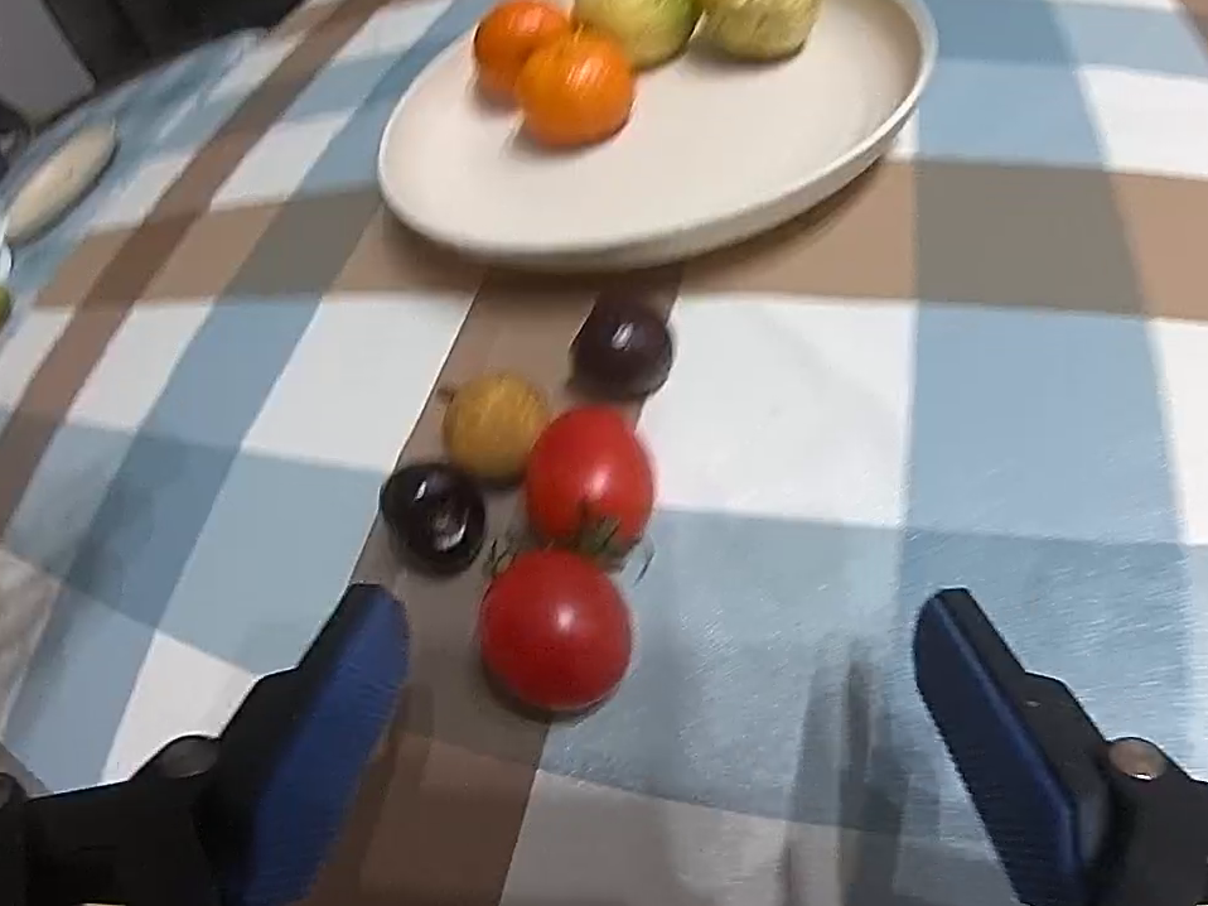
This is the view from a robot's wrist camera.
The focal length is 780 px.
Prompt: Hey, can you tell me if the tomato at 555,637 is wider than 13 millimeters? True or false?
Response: True.

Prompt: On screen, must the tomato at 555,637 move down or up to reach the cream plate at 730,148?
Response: Up.

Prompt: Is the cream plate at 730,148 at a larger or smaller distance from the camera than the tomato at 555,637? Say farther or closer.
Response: Farther.

